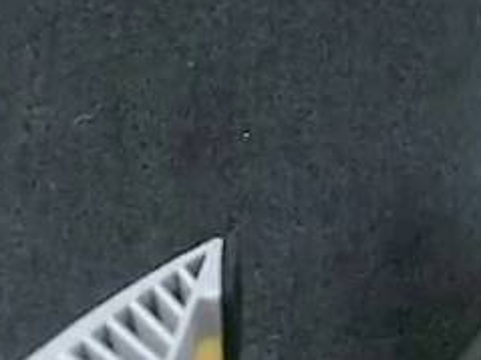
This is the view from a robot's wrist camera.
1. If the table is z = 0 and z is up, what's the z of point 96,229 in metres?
0.00 m
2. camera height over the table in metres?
0.17 m
